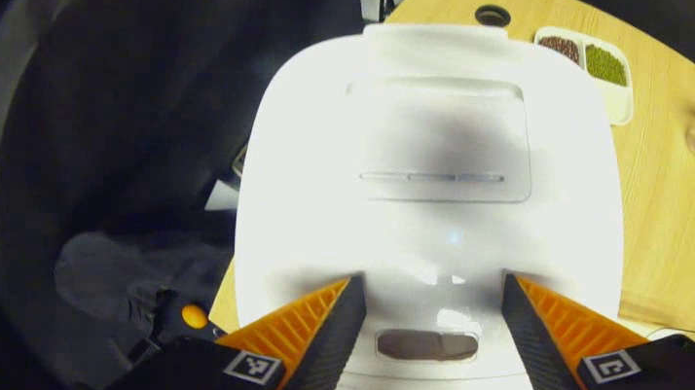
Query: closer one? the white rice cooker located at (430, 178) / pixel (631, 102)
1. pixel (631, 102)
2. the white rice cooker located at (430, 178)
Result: 2.
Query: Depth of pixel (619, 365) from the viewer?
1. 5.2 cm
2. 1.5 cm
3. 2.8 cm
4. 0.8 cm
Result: 1.
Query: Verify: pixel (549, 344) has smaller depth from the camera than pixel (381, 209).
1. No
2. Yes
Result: 2.
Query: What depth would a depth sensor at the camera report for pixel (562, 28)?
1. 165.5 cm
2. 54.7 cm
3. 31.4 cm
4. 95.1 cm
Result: 3.
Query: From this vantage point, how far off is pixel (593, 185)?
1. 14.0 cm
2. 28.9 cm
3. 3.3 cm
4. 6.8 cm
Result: 1.
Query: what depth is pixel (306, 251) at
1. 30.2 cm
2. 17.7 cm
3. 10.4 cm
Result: 2.
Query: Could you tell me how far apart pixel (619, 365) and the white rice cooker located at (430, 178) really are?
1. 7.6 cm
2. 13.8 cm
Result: 2.
